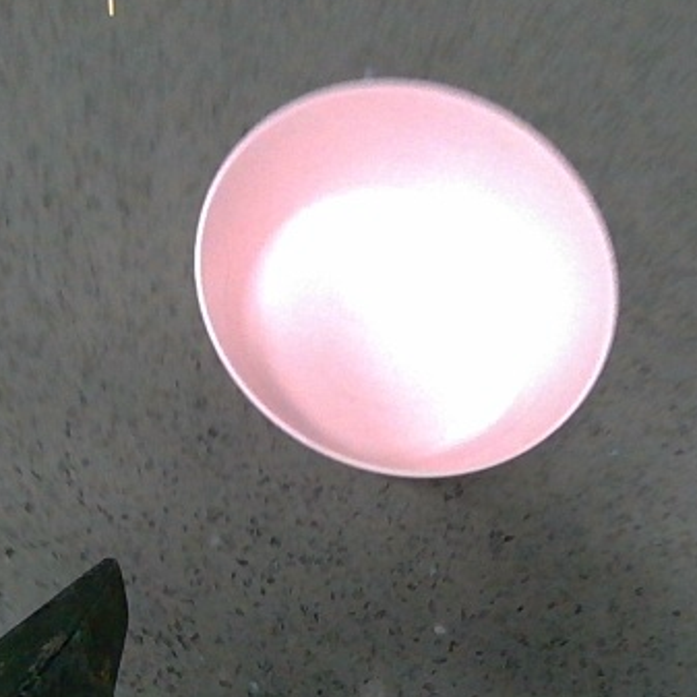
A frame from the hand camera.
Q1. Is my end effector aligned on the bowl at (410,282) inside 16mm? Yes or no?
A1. no

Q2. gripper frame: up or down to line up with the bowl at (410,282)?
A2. down

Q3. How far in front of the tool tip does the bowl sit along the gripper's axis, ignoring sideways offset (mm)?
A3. 180

